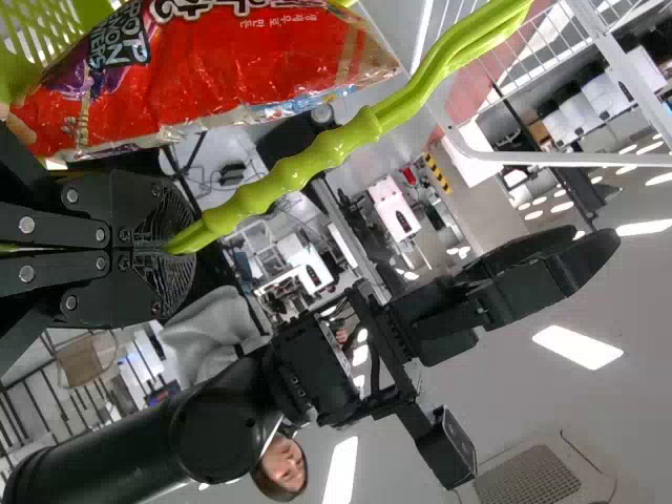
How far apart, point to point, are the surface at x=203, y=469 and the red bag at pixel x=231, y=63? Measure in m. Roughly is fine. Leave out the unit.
0.27
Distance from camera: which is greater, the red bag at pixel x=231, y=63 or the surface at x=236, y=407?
surface at x=236, y=407
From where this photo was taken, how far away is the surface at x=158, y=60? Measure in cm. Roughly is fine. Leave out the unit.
22
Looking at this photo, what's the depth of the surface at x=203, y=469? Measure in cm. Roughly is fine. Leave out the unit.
29
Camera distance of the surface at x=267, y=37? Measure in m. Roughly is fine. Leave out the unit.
0.21
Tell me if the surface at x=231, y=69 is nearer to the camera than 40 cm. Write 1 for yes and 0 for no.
1
